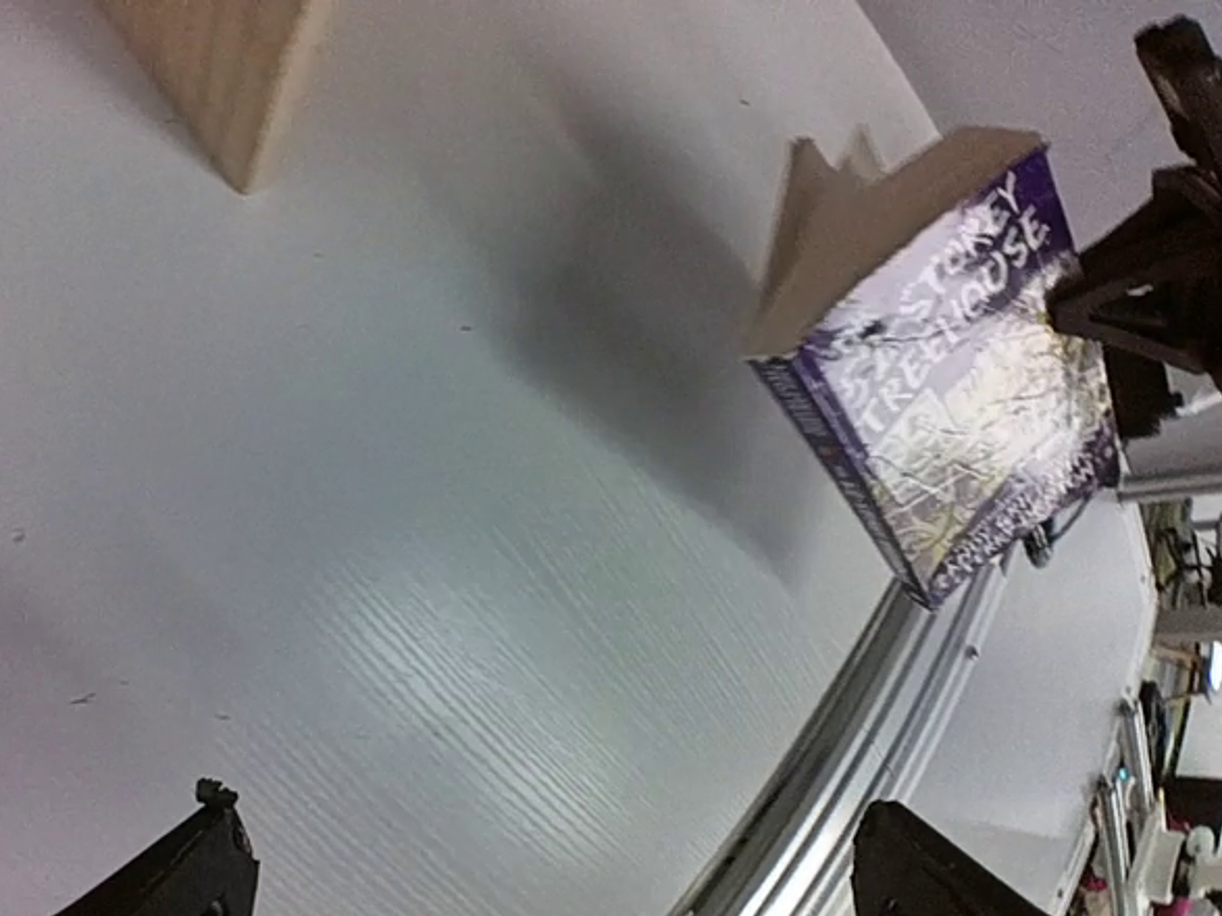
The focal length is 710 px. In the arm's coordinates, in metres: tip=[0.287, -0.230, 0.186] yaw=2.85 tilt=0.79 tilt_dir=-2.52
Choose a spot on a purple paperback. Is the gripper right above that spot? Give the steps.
Purple paperback: pixel (960, 425)
Where the gripper would land: (303, 693)
Offset right in the picture ≈ 0.193 m
Offset up in the picture ≈ 0.097 m
Picture right, in the arm's axes = (cos(yaw), sin(yaw)) = (cos(2.85), sin(2.85)) = (-0.958, 0.287)
Picture up, in the arm's axes = (-sin(yaw), cos(yaw)) = (-0.287, -0.958)
Move = offset right × picture right + offset up × picture up = 0.193 × (-0.958, 0.287) + 0.097 × (-0.287, -0.958) = (-0.213, -0.038) m
New position = tip + move = (0.287, -0.230) + (-0.213, -0.038) = (0.074, -0.268) m
Length of the move = √((-0.213)² + (-0.038)²) = 0.216 m
Lined up (within 0.02 m)? 0.216 ≥ 0.02, so no
